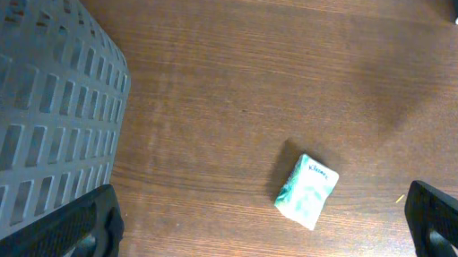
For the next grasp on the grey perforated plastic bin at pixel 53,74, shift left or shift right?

left

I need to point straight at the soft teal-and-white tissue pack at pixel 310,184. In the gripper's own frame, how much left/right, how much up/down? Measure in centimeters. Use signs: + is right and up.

(5.6, -18.1)

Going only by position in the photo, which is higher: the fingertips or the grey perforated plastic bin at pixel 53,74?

the grey perforated plastic bin at pixel 53,74

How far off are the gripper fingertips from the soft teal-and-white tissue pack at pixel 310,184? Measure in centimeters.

27.7

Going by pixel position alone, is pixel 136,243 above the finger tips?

no

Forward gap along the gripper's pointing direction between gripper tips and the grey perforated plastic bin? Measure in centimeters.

12.7

